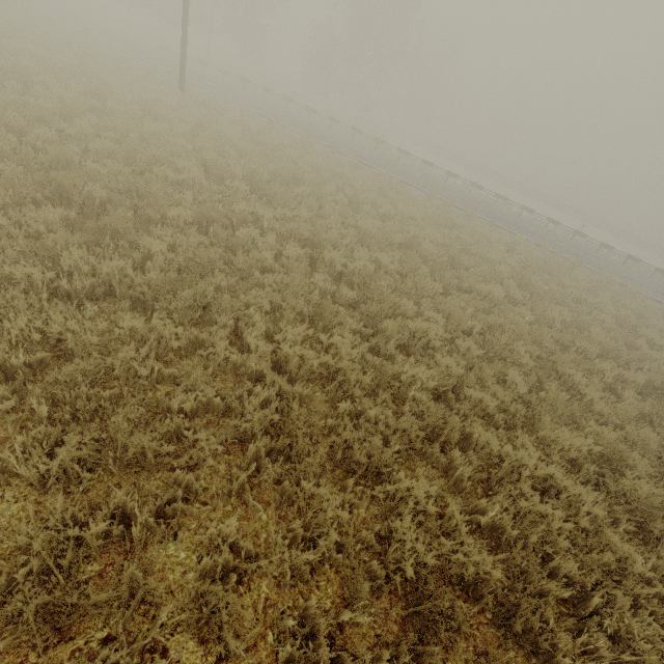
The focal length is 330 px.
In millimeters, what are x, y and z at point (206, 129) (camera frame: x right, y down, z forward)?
(-4751, -7708, 12617)

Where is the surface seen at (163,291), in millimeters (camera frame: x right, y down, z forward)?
(-2400, -583, 4727)

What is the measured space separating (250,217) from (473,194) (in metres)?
24.6

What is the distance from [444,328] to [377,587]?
500 cm

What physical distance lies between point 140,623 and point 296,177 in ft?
39.0

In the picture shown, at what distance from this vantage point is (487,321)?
7812mm

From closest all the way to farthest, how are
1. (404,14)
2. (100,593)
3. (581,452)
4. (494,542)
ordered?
1. (100,593)
2. (494,542)
3. (581,452)
4. (404,14)

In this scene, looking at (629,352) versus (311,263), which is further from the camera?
(629,352)

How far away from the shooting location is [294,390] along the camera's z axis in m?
4.25

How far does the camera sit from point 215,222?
695 centimetres

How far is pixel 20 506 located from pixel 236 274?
4453 mm

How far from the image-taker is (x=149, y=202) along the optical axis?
21.7 feet

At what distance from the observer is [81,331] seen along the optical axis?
380cm

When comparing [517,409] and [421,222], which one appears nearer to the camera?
[517,409]

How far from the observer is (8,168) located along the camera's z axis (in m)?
5.68

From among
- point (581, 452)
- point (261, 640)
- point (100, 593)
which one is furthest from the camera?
point (581, 452)

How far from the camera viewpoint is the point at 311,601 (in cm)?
263

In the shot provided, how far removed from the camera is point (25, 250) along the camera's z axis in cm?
429

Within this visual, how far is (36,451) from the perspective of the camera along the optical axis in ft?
8.92

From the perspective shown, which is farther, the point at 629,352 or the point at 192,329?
the point at 629,352
